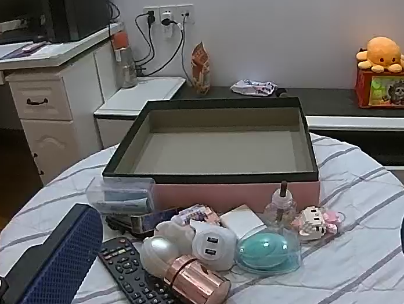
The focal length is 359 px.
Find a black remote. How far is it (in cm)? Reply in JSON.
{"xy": [140, 282], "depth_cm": 33.0}
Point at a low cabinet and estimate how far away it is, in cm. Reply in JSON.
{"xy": [378, 119], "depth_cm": 132.3}
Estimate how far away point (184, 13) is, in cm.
157.3
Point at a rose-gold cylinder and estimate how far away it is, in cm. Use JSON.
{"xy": [198, 282], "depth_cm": 31.0}
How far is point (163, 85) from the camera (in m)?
1.623
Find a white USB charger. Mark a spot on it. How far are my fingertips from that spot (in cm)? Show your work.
Where the fingertips would meet: at (252, 206), depth ~ 12.9 cm
White USB charger: at (213, 247), depth ~ 33.9 cm
Ahead = object depth - fingertip depth = 33.9 - 12.9 = 21.0 cm
Right of the fingertips ~ -3.7 cm
Down from the fingertips ~ 10.4 cm
Total distance = sqrt(ahead**2 + right**2 + down**2) = sqrt(21.0**2 + (-3.7)**2 + 10.4**2) = 23.7 cm
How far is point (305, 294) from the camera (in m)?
0.323
